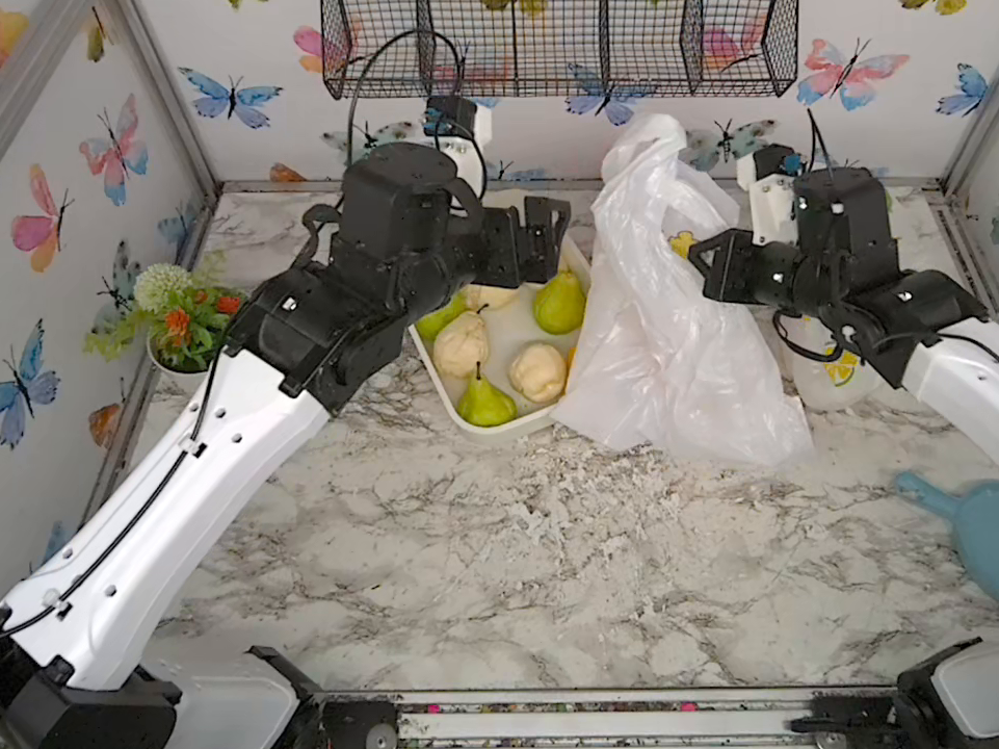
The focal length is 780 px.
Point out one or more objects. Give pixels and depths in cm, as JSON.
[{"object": "aluminium front rail", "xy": [532, 741], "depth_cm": 76.6}]
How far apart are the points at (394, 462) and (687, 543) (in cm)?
35.6
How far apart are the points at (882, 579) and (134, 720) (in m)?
0.74
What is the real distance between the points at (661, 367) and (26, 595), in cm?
56.0
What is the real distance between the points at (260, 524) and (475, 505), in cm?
24.5
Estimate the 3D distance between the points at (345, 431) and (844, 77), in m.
0.84
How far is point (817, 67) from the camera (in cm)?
111.5
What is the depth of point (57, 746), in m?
0.37
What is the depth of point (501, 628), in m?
0.82
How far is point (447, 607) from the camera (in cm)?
83.9
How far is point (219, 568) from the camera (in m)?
0.86
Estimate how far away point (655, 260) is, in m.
0.77
